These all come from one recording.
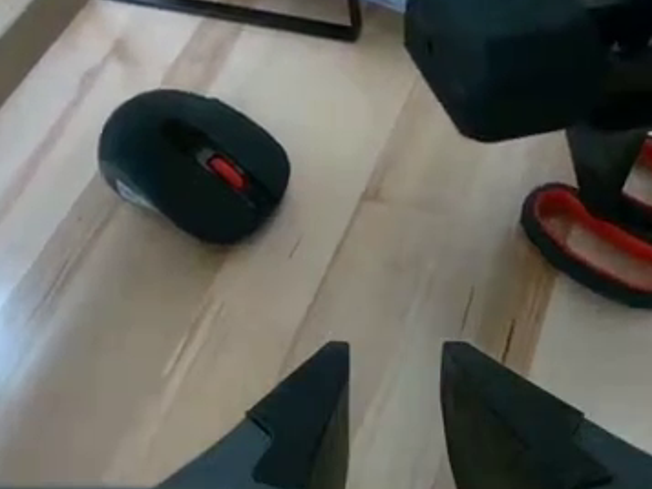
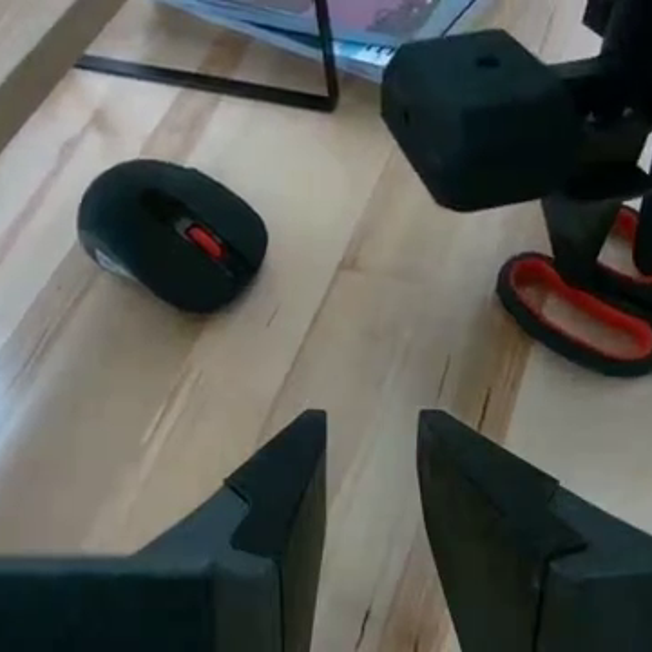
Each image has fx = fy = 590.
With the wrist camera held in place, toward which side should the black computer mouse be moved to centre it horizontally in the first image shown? right
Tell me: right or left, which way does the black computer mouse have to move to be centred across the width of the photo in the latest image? right
